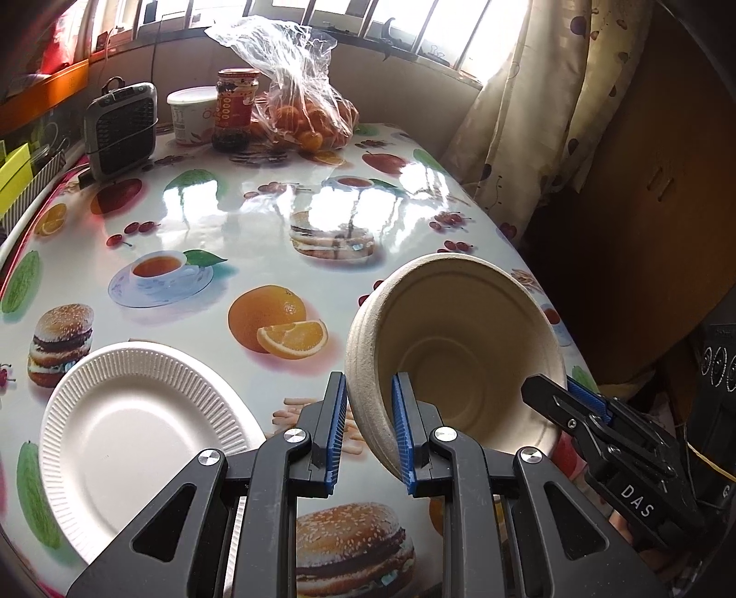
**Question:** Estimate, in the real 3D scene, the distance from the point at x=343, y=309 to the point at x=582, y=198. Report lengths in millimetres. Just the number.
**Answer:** 989

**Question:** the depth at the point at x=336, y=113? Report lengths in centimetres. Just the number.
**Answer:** 40.0

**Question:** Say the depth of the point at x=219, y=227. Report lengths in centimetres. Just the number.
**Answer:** 25.8

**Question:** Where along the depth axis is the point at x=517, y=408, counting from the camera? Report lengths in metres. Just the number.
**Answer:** 0.149

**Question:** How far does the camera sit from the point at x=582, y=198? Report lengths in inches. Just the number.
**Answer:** 28.3

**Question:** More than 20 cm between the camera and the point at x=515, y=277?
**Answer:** Yes

